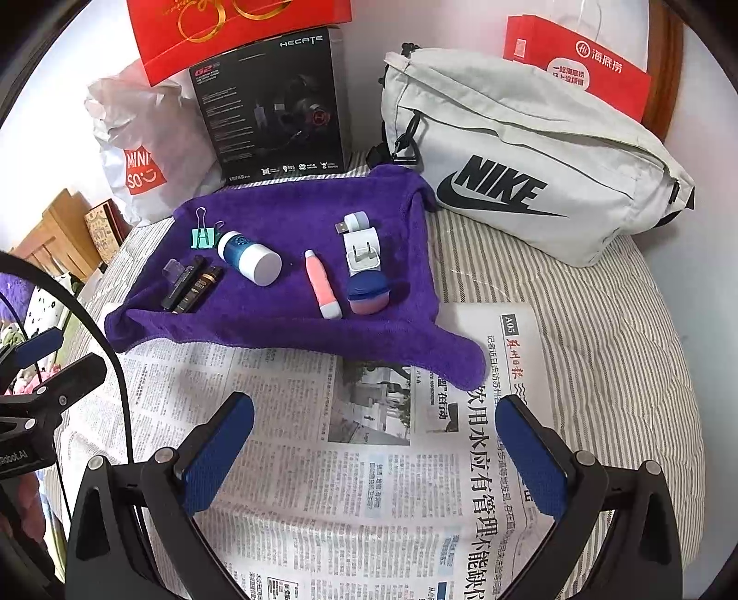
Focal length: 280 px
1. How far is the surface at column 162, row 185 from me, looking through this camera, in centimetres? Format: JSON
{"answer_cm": 31.3}
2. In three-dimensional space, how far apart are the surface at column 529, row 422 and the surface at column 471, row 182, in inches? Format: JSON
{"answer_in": 10.3}
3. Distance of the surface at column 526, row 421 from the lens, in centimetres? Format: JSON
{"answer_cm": 8.1}
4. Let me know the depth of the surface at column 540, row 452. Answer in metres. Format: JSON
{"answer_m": 0.068}
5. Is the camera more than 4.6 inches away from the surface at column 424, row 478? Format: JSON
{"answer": true}
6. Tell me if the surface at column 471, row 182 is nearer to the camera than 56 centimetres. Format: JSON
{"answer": true}
